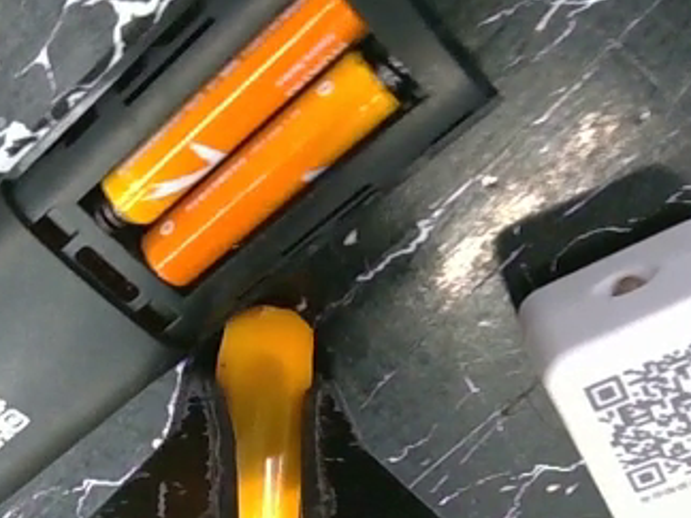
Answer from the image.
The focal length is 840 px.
The scene depth at the surface at (x=137, y=192) is 0.116 m.
Seen from the camera, the surface at (x=621, y=216) lies at a depth of 0.136 m.
Between the surface at (x=451, y=478) and the surface at (x=591, y=107), the one closer to the camera is the surface at (x=591, y=107).
Measured point to point, the surface at (x=143, y=60) and the surface at (x=137, y=192) are 0.018 m apart.
The surface at (x=143, y=60) sits 0.111 m from the camera.
